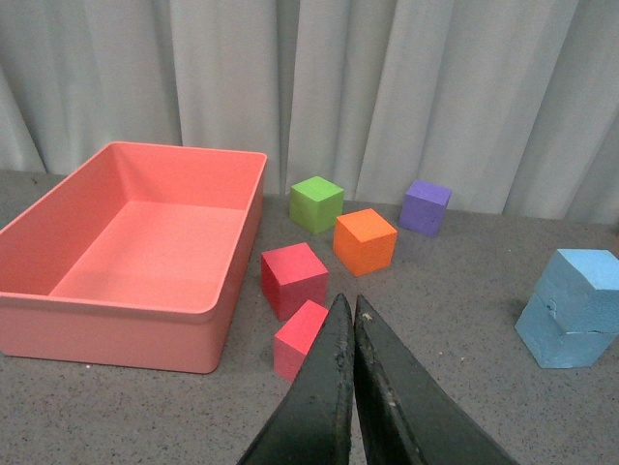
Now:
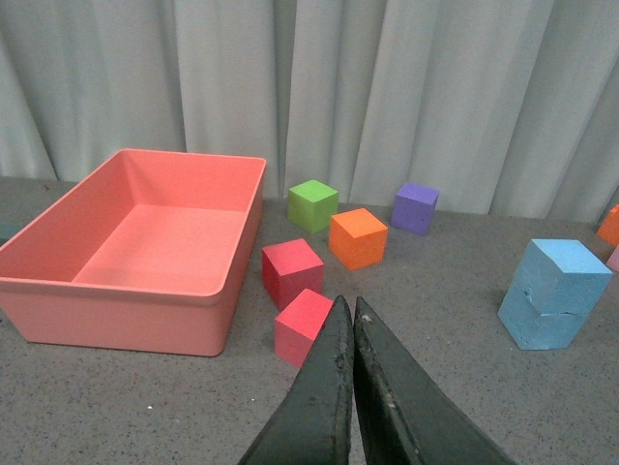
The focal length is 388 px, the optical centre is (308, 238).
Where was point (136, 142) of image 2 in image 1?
[129, 134]
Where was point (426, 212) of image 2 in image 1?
[437, 213]
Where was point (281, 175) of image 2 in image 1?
[283, 171]
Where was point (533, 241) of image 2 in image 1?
[559, 251]
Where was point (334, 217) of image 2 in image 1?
[339, 218]
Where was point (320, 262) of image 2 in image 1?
[324, 269]
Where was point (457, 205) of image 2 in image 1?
[470, 205]
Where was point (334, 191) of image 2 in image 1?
[339, 189]
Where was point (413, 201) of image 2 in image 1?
[424, 201]
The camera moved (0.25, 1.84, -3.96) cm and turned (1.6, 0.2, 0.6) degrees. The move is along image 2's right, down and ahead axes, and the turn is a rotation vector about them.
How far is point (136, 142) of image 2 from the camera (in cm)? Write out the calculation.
Match in image 1: (129, 134)
Lens distortion: small
Without the rotation = (129, 134) rotated by (-1.6, -0.2, -0.6) degrees = (128, 147)
Disparity in x = 128 − 136 = -8 px, too small to triangulate
Estimated depth ≈ 68.8 cm
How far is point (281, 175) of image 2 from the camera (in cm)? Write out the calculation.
Match in image 1: (283, 171)
Lens distortion: small
Without the rotation = (283, 171) rotated by (-1.6, -0.2, -0.6) degrees = (281, 182)
Disparity in y = 182 − 175 = 7 px, too small to triangulate
Estimated depth ≈ 72.2 cm
